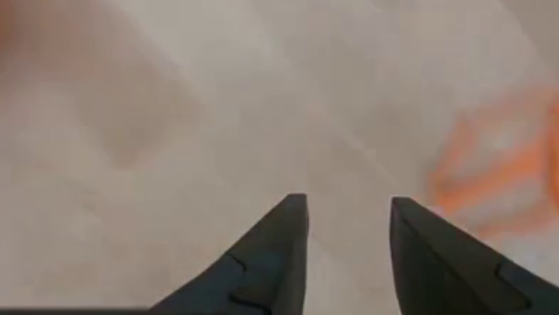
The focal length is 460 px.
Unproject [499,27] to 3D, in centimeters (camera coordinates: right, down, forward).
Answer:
(10.4, -6.1, 20.9)

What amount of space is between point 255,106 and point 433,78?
0.085 metres

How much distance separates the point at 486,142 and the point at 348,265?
0.294ft

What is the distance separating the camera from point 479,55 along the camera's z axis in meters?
0.211

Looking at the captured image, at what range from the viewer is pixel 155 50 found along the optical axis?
21.3 cm

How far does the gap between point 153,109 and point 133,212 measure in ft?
0.164

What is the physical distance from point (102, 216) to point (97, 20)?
3.58 inches

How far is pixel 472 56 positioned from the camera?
211mm

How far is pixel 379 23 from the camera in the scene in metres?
0.210

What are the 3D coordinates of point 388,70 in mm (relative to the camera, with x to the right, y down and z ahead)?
(51, -41, 213)

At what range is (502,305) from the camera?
60 mm

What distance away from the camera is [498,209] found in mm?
222

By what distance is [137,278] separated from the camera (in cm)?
23.0

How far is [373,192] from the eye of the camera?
0.729 feet

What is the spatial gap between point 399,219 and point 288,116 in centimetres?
12.7

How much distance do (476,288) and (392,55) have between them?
0.164m

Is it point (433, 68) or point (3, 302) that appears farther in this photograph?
point (3, 302)

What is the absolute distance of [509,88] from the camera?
0.700 feet

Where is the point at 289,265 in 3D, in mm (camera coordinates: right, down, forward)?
(2, 17, 73)

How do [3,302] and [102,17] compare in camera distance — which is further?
[3,302]
